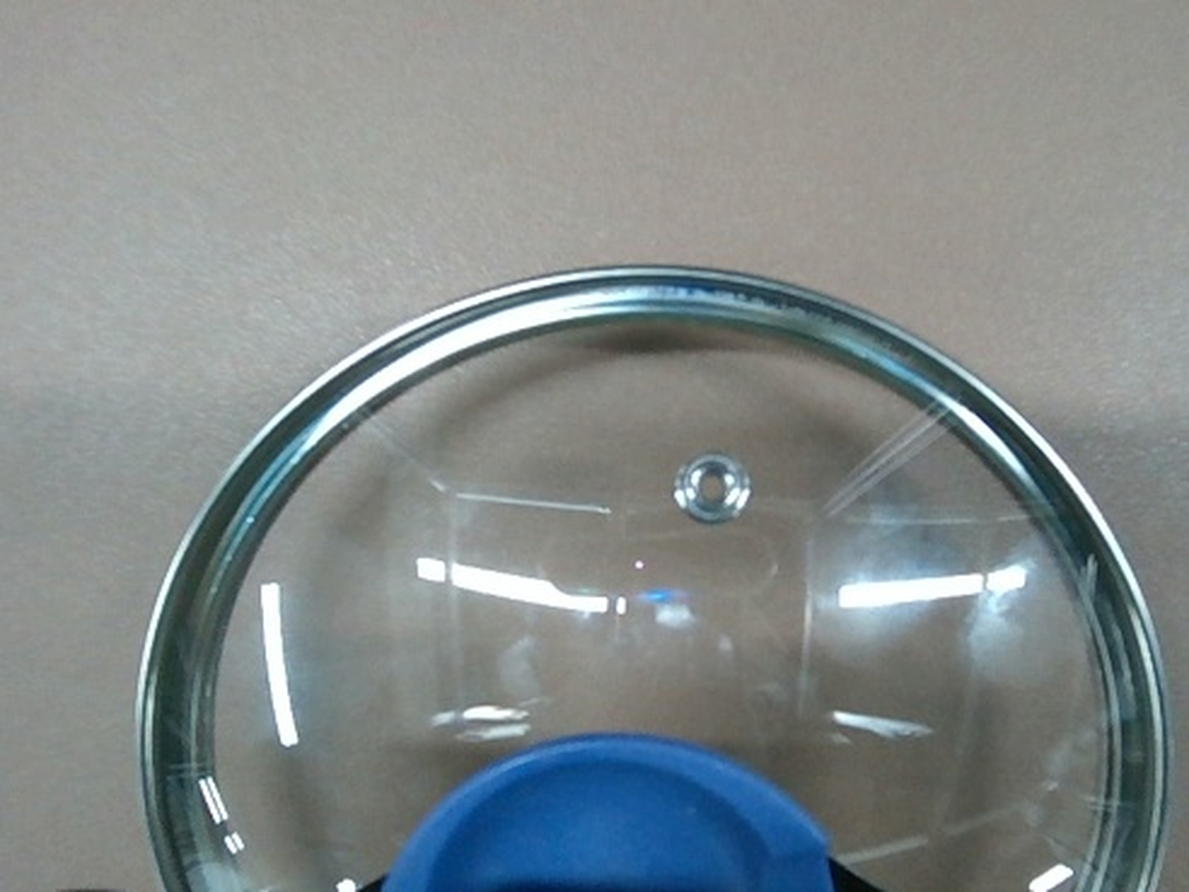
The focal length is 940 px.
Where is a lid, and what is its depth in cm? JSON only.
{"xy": [704, 508], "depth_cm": 18.2}
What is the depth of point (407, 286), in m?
0.178
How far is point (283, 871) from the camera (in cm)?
18.4
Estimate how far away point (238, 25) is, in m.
0.173
